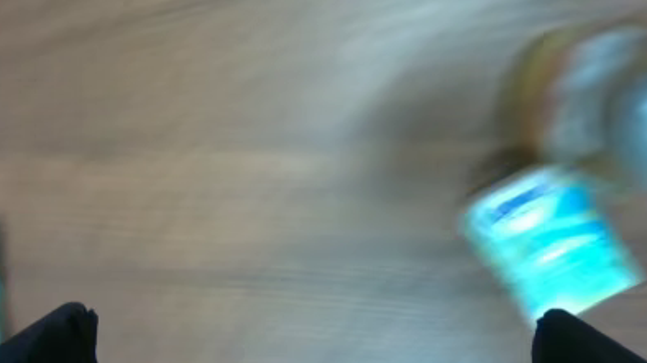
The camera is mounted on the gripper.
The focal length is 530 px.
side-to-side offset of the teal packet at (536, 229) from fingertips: That's 0.102 m right.
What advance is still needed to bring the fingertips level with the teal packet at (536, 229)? The teal packet at (536, 229) is 0.148 m ahead.
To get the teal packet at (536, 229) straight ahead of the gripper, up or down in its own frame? Move down.
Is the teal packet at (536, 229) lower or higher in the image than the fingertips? In the image, the teal packet at (536, 229) appears higher than the fingertips.
